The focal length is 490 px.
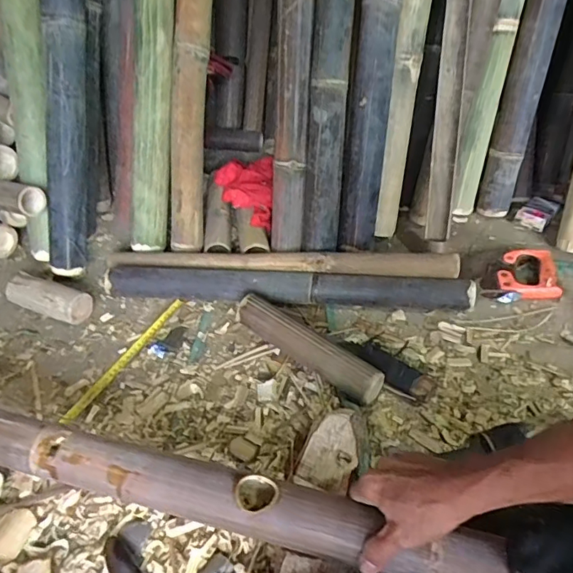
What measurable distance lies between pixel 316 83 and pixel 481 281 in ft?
1.463

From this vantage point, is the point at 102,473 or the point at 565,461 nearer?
the point at 565,461

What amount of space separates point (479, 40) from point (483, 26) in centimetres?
2.3

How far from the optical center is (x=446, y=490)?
1.446 ft

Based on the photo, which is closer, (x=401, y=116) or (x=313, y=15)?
(x=313, y=15)

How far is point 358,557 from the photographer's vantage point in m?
0.495

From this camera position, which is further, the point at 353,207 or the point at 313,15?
the point at 353,207

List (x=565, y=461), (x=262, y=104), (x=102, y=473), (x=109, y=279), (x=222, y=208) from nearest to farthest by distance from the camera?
1. (x=565, y=461)
2. (x=102, y=473)
3. (x=109, y=279)
4. (x=222, y=208)
5. (x=262, y=104)

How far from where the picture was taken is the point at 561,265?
3.000 feet

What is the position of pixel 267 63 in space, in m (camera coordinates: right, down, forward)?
(-0.048, -0.563, 1.240)

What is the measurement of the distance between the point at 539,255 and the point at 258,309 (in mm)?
531

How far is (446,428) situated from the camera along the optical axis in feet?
2.275

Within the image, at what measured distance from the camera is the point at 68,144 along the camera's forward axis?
2.822ft

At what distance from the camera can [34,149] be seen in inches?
35.53

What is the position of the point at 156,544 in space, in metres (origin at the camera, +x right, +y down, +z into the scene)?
(-0.156, 0.311, 0.590)

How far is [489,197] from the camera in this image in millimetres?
1009

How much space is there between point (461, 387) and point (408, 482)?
1.032 feet

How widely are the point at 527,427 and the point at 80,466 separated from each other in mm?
558

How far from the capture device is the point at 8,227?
989 millimetres

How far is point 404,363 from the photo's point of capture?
78.1 centimetres

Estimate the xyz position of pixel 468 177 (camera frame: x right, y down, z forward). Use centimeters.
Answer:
(37.0, -22.2, 99.6)

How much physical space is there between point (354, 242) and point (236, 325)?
285 mm

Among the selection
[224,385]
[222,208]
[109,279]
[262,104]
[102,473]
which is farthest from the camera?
[262,104]
